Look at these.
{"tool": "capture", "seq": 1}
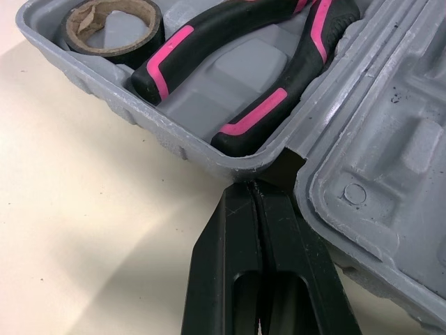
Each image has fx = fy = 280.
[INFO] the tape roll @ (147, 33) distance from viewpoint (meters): 0.115
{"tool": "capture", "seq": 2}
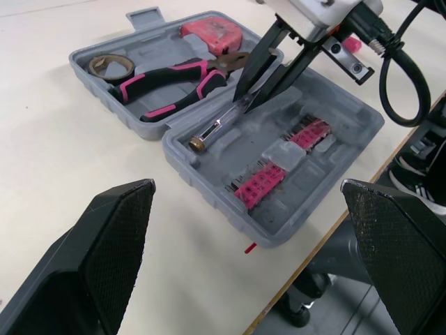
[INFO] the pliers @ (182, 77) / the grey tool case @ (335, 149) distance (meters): 0.161
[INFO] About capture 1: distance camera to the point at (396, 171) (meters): 0.097
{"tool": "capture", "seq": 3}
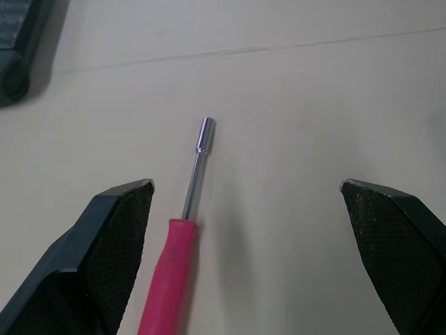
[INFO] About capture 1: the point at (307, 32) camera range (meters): 0.113
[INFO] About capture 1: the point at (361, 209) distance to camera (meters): 0.092
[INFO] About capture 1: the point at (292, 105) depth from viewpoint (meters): 0.101
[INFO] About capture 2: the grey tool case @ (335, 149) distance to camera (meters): 0.252
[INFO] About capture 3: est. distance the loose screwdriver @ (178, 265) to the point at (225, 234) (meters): 0.039
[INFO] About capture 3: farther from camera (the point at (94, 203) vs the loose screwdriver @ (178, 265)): loose screwdriver @ (178, 265)
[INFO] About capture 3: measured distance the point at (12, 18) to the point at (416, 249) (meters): 0.385
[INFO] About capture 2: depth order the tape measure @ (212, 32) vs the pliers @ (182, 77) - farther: tape measure
